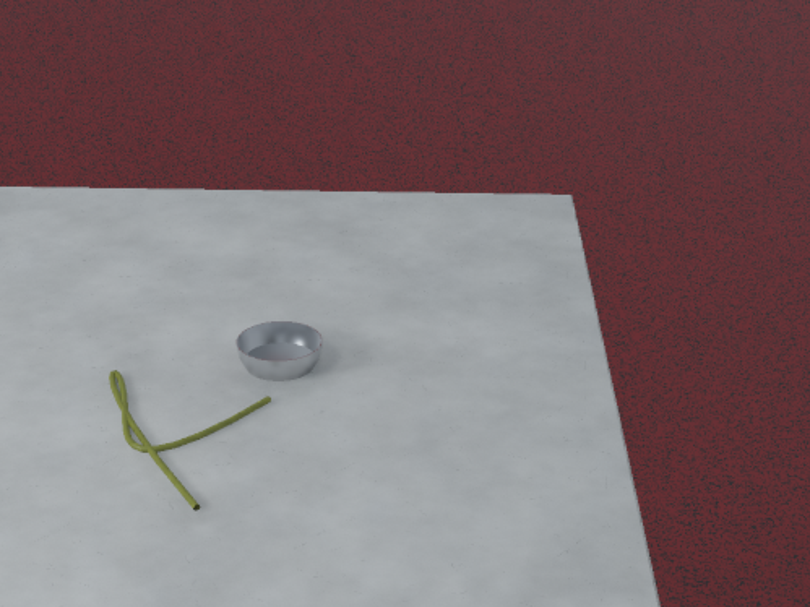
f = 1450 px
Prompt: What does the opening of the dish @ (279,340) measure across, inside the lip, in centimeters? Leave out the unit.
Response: 6

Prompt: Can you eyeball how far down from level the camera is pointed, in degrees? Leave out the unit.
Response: 26

